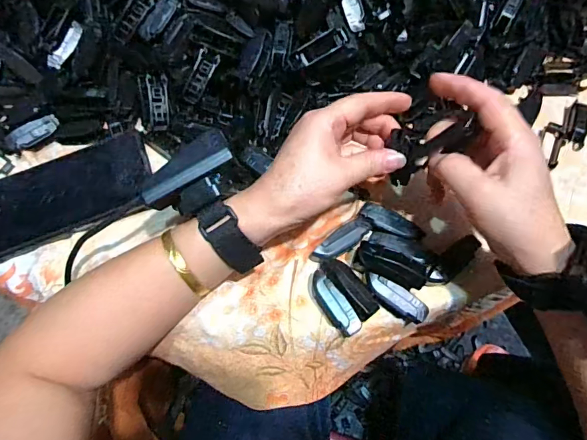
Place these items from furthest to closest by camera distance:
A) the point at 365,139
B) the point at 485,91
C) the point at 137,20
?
the point at 137,20 → the point at 365,139 → the point at 485,91

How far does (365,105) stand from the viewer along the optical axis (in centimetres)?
30.4

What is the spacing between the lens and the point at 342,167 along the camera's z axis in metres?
0.293

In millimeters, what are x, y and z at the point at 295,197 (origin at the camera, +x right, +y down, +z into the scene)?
(1, -15, 283)

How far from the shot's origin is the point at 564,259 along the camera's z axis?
26.1 cm

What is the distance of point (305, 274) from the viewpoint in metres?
0.350

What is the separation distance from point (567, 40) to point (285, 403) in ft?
1.424

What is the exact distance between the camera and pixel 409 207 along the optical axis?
384mm

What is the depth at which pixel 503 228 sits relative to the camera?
26.0 cm

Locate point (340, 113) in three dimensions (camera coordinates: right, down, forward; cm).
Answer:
(3.3, -7.4, 29.9)

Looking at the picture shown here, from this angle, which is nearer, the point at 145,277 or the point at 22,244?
the point at 145,277

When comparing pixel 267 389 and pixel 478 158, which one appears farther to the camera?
pixel 267 389

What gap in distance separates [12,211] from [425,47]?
0.403 m

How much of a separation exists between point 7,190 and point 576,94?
544 mm

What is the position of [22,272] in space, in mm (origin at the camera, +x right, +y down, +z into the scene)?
(-228, 45, 349)

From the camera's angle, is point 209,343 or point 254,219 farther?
point 209,343

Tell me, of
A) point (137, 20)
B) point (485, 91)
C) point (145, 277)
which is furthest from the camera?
point (137, 20)

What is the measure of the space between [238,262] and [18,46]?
12.11 inches

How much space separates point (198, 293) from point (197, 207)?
0.231 feet

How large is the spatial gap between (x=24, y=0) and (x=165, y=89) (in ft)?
0.564

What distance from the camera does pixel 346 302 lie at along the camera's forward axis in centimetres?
32.9

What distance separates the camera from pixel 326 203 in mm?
290

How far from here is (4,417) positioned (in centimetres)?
26.2
